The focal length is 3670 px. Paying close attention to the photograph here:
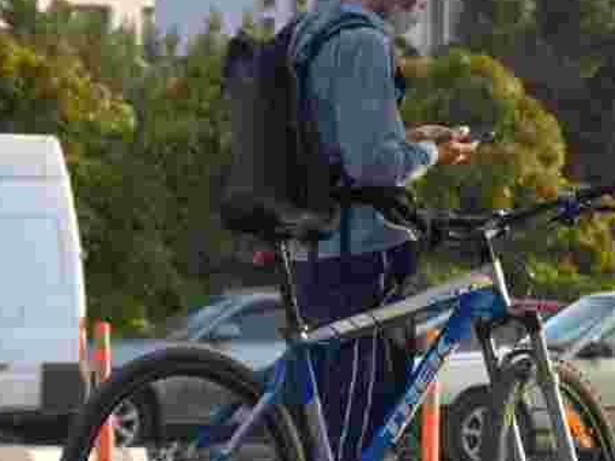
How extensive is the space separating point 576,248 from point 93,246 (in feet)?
36.5

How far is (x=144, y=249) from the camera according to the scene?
4155cm

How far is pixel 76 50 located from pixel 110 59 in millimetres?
1720

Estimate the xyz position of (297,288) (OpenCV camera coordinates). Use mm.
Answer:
(-24, 137, 8603)

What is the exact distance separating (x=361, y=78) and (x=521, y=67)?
60.2 meters

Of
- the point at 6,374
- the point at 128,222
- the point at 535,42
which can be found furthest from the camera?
the point at 535,42

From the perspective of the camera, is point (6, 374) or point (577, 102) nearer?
point (6, 374)

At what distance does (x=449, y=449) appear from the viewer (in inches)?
1002

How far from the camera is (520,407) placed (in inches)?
342

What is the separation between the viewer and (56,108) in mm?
43059

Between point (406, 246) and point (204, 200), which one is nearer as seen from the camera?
point (406, 246)

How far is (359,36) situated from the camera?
8.52 m

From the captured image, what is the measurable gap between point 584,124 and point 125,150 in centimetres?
2665

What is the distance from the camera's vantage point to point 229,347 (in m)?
28.6

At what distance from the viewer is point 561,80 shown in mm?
68454

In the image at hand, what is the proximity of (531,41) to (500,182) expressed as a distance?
19851 millimetres

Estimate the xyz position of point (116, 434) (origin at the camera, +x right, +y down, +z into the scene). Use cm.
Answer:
(-44, 47, 841)

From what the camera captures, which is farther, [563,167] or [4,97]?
[563,167]

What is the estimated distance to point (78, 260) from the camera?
2537cm

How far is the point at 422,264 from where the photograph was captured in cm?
4488

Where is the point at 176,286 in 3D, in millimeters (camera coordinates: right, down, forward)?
(-1489, 633, 41692)

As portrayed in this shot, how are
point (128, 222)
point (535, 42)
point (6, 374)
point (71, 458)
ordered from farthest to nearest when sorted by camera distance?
point (535, 42) → point (128, 222) → point (6, 374) → point (71, 458)

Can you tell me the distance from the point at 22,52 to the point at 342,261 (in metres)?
34.7
